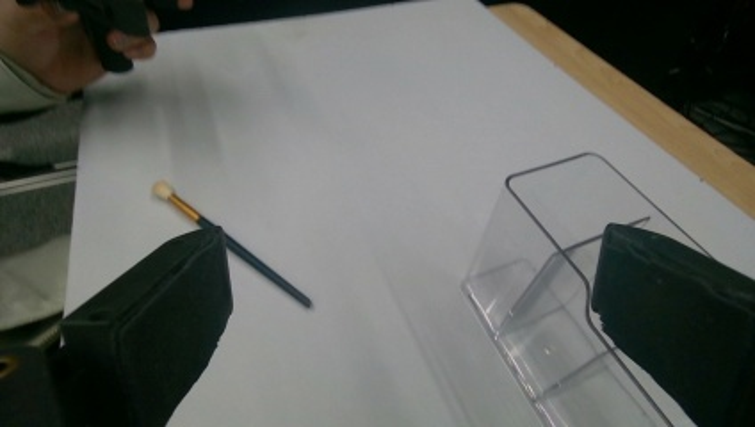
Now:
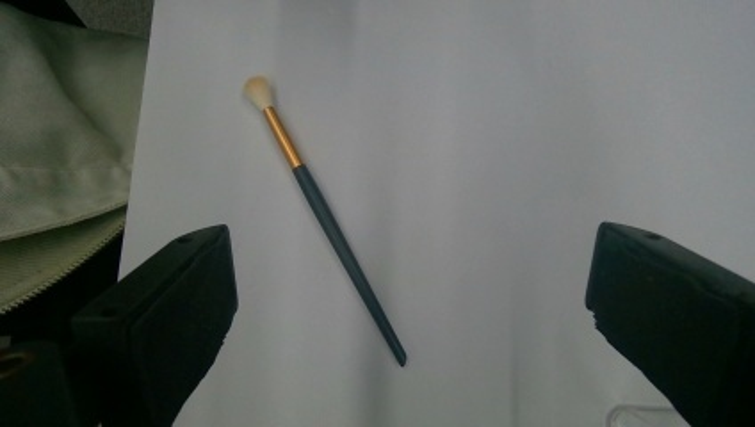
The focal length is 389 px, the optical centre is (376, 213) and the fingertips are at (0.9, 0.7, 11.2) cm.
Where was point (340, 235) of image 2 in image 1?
[244, 250]
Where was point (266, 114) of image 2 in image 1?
[171, 200]
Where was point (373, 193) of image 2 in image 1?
[258, 221]
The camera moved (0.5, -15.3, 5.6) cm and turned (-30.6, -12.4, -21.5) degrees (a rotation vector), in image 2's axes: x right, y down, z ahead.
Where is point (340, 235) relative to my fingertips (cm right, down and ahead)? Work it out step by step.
Match in image 1: (244, 250)
Lens distortion: small
With the camera's turn undone = (244, 250) rotated by (30.6, 12.4, 21.5) degrees = (359, -3)
Parallax in y = -3 - 235 = -238 px
Pixels from centre = -3 - 213 = -216 px
Depth = (focal length × move down - pixels from centre × move ahead) / parallax = (389 × (-15.3) - (-216) × 5.6) / (-238) = (-5951.7 - (-1209.6)) / (-238) = -4742.1 / (-238) = 19.9 cm
Right of the camera = (x - centre x) × depth / focal length = (340 - 376) × 19.9 / 389 = -1.8 cm
Down from the camera = (y - centre y) × depth / focal length = (235 - 213) × 19.9 / 389 = 1.1 cm
Offset = (right, down, depth) - fingertips = (-1.8, 1.1, 19.9) - (0.9, 0.7, 11.2) = (-2.7, 0.4, 8.7) cm
Between the fingers? no
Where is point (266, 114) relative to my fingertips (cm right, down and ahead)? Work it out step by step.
Match in image 1: (171, 200)
Lens distortion: small
With the camera's turn undone = (171, 200) rotated by (30.6, 12.4, 21.5) degrees = (299, -94)
Parallax in y = -94 - 114 = -208 px
Pixels from centre = -94 - 213 = -307 px
Depth = (focal length × move down - pixels from centre × move ahead) / parallax = (389 × (-15.3) - (-307) × 5.6) / (-208) = (-5951.7 - (-1719.2)) / (-208) = -4232.5 / (-208) = 20.3 cm
Right of the camera = (x - centre x) × depth / focal length = (266 - 376) × 20.3 / 389 = -5.7 cm
Down from the camera = (y - centre y) × depth / focal length = (114 - 213) × 20.3 / 389 = -5.2 cm
Offset = (right, down, depth) - fingertips = (-5.7, -5.2, 20.3) - (0.9, 0.7, 11.2) = (-6.6, -5.9, 9.1) cm
Between the fingers? no
